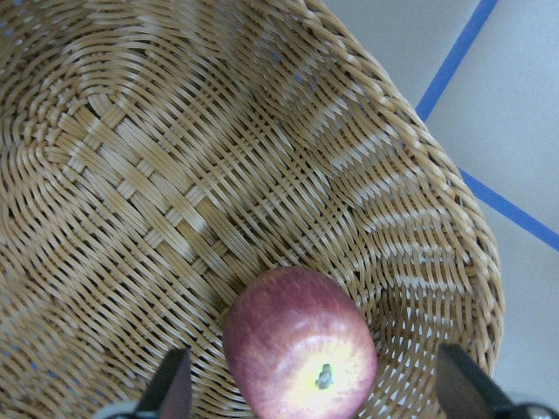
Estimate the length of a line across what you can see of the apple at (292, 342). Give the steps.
Real size ~ 7.8 cm
Endpoints: (223, 342), (373, 342)
Size in pixels = 373 - 223 = 150 px
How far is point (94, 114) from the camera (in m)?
0.228
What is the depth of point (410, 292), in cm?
25.0
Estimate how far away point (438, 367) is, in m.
0.145
